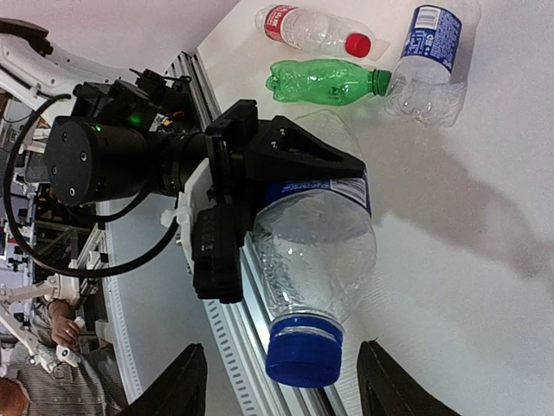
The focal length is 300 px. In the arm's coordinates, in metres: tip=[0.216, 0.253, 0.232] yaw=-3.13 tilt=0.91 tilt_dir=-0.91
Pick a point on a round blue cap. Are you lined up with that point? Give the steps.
Round blue cap: at (305, 354)
Where the gripper would land if it went straight down: (283, 358)
Error right in the image ≈ 0.007 m
Error up in the image ≈ 0.002 m
Image right, in the arm's axes = (cos(yaw), sin(yaw)) = (cos(-3.13), sin(-3.13)) = (-1.000, -0.012)
Image up, in the arm's axes = (-sin(yaw), cos(yaw)) = (0.012, -1.000)
Move = error right × image right + error up × image up = 0.007 × (-1.000, -0.012) + 0.002 × (0.012, -1.000) = (-0.007, -0.002) m
New position = tip + move = (0.216, 0.253) + (-0.007, -0.002) = (0.209, 0.251) m
Length of the move = √((-0.007)² + (-0.002)²) = 0.007 m
Lined up (within 0.02 m)? 0.007 < 0.02, so yes
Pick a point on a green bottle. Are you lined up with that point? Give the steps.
Green bottle: at (318, 81)
Where the gripper would land if it went straight down: (283, 358)
Error right in the image ≈ -0.074 m (measured in the arm's xy plane; from this camera angle, the point appears right of the landing spot)
Error up in the image ≈ 0.259 m
Image right, in the arm's axes = (cos(yaw), sin(yaw)) = (cos(-3.13), sin(-3.13)) = (-1.000, -0.012)
Image up, in the arm's axes = (-sin(yaw), cos(yaw)) = (0.012, -1.000)
Move = error right × image right + error up × image up = -0.074 × (-1.000, -0.012) + 0.259 × (0.012, -1.000) = (0.077, -0.258) m
New position = tip + move = (0.216, 0.253) + (0.077, -0.258) = (0.293, -0.005) m
Length of the move = √(0.077² + (-0.258)²) = 0.269 m
Lined up (within 0.02 m)? 0.269 ≥ 0.02, so no
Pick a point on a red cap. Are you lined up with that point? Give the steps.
Red cap: at (358, 43)
Where the gripper would land if it went straight down: (283, 358)
Error right in the image ≈ -0.014 m (measured in the arm's xy plane; from this camera angle, the point appears right of the landing spot)
Error up in the image ≈ 0.299 m
Image right, in the arm's axes = (cos(yaw), sin(yaw)) = (cos(-3.13), sin(-3.13)) = (-1.000, -0.012)
Image up, in the arm's axes = (-sin(yaw), cos(yaw)) = (0.012, -1.000)
Move = error right × image right + error up × image up = -0.014 × (-1.000, -0.012) + 0.299 × (0.012, -1.000) = (0.018, -0.299) m
New position = tip + move = (0.216, 0.253) + (0.018, -0.299) = (0.234, -0.046) m
Length of the move = √(0.018² + (-0.299)²) = 0.300 m
Lined up (within 0.02 m)? 0.300 ≥ 0.02, so no
